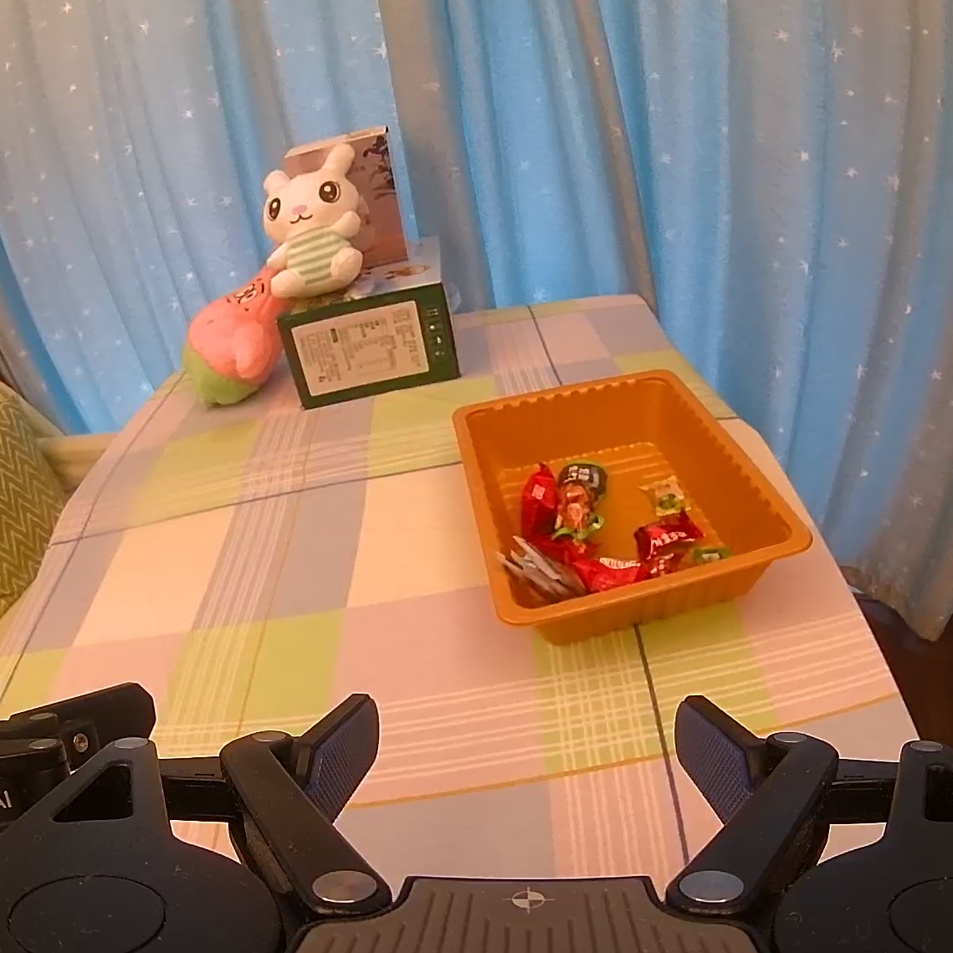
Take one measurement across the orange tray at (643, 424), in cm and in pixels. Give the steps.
Physical size ~ 21.2 cm
Edges: (478, 533), (759, 470)
Size in the image = sqrt((759 - 478)**2 + (533 - 470)**2) = 288 px
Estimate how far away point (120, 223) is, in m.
0.940
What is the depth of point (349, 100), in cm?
78.1
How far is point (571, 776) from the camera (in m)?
0.357
